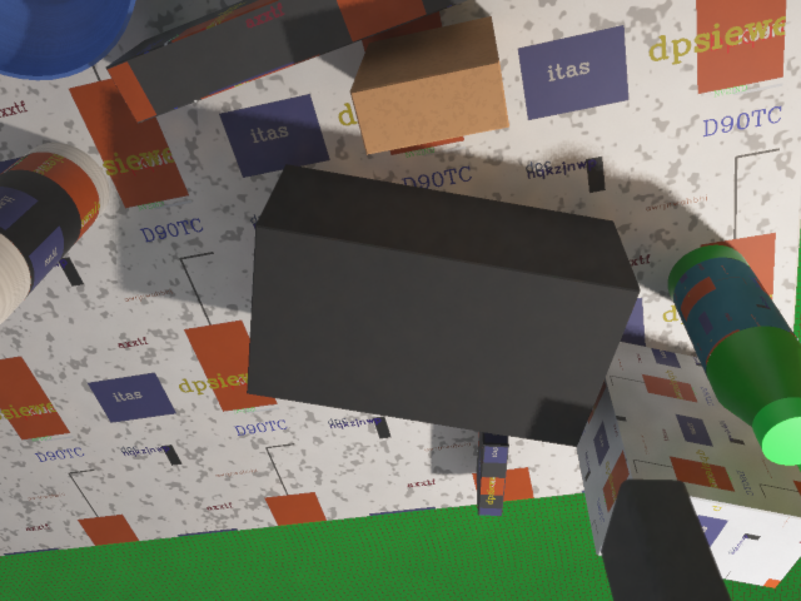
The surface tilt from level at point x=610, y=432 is 90°.
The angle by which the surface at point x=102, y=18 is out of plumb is 47°.
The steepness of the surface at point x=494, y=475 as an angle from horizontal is 0°.
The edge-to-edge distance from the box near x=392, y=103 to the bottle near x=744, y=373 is 16.0 cm.
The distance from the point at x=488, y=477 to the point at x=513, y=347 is 14.1 cm.
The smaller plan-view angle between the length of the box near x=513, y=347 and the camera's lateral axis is 9°.
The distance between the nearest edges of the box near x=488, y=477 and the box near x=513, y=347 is 4.0 cm.
